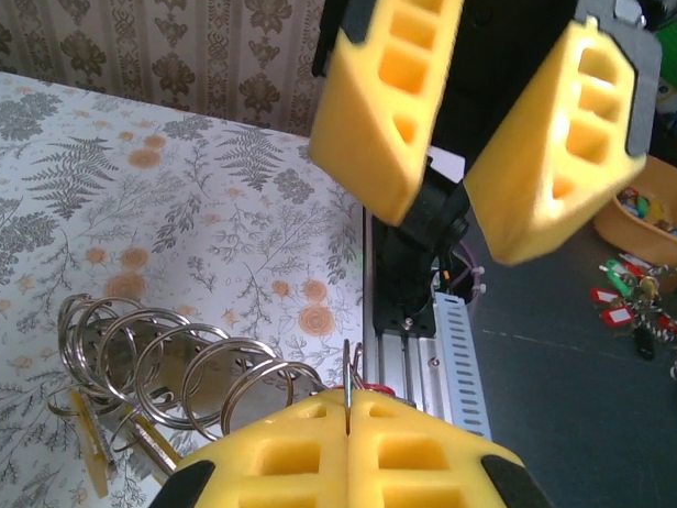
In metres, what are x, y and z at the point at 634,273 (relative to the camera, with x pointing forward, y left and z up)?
(0.635, -0.444, -0.029)

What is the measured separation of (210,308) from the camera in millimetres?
449

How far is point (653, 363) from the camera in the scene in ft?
1.76

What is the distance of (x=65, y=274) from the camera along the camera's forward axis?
0.44 m

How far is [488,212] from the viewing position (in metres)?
0.11

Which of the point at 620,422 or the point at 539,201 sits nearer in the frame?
the point at 539,201

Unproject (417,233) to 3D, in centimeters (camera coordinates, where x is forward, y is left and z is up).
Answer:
(43.4, -8.0, 2.1)

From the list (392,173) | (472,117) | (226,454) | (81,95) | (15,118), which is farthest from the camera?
(81,95)

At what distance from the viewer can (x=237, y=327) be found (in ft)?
1.45

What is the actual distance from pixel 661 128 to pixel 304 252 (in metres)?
1.08

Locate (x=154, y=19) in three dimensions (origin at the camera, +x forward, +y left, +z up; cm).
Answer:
(63.3, 27.5, 35.0)

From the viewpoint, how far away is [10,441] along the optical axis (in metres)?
0.33

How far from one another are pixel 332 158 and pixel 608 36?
0.259 ft

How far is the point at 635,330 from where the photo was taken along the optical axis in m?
0.56

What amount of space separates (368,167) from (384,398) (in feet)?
0.16

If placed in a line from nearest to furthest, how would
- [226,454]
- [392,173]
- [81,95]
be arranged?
[226,454] → [392,173] → [81,95]

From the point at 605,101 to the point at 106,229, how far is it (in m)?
0.51

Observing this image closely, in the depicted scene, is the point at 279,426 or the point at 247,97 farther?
the point at 247,97

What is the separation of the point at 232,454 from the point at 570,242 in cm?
70.8

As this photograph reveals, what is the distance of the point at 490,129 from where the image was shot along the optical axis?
0.472 feet

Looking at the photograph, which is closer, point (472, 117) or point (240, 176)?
point (472, 117)

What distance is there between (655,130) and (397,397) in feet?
3.50

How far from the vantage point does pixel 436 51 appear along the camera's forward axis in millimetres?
96
